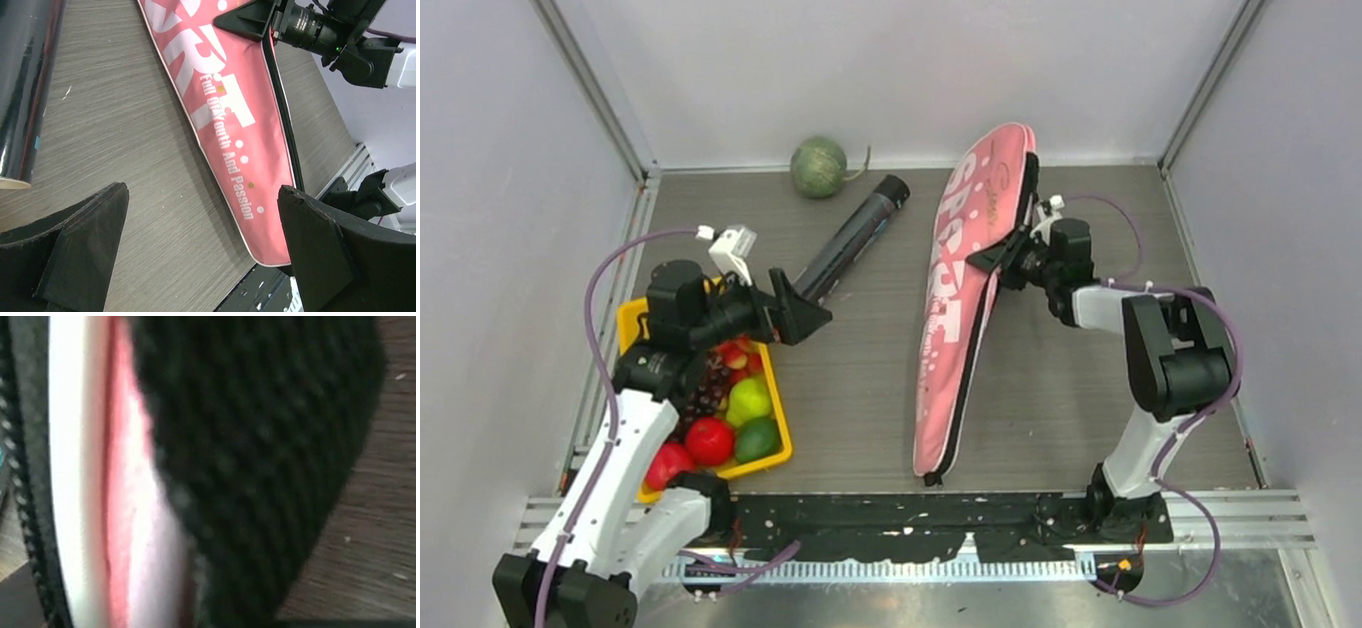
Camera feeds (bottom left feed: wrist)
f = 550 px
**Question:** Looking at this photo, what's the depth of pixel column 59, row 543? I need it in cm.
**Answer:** 6.1 centimetres

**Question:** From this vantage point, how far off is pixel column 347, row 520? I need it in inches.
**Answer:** 7.8 inches

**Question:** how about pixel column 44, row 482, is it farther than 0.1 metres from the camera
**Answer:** no

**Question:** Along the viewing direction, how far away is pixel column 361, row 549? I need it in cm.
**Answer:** 19.4 centimetres

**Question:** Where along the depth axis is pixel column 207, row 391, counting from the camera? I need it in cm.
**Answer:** 5.3 centimetres

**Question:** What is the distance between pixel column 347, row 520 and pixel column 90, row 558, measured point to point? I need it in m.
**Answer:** 0.151 metres

